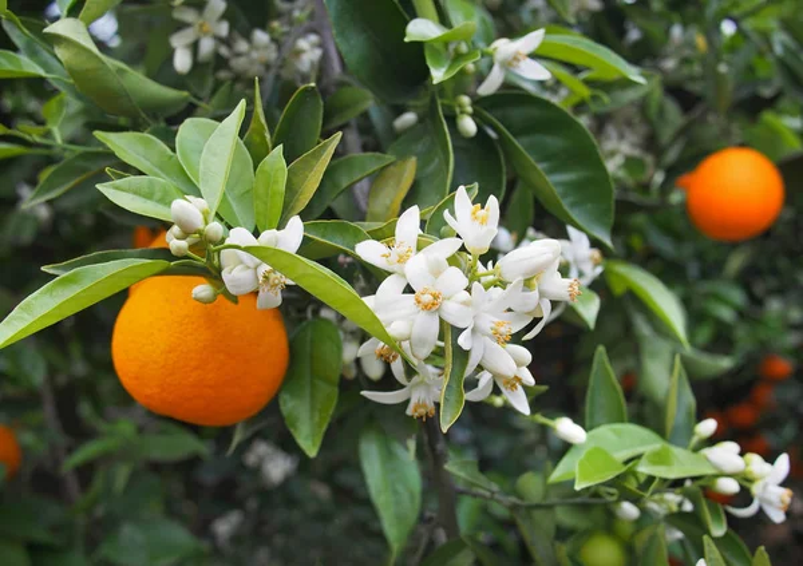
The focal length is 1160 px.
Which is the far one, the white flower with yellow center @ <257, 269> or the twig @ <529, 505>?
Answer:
The twig
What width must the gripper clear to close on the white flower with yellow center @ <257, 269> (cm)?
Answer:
3.8 centimetres
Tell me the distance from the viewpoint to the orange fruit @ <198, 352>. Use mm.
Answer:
499 millimetres
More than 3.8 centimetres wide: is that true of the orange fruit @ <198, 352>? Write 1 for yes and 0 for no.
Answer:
1
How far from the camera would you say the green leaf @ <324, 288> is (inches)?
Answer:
17.1 inches
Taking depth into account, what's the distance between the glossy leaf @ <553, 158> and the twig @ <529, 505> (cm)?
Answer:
17.8 centimetres
